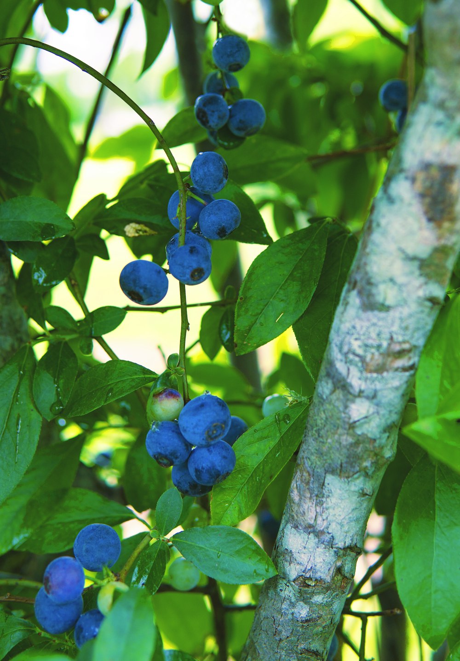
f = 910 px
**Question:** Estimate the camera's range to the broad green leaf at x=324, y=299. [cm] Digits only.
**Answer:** 29

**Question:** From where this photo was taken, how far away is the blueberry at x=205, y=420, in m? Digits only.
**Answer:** 0.25

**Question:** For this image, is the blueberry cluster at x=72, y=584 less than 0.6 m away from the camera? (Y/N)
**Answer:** Y.

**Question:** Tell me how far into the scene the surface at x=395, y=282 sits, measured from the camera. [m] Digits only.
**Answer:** 0.21

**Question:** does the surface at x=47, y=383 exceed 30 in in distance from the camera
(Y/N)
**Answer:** N.

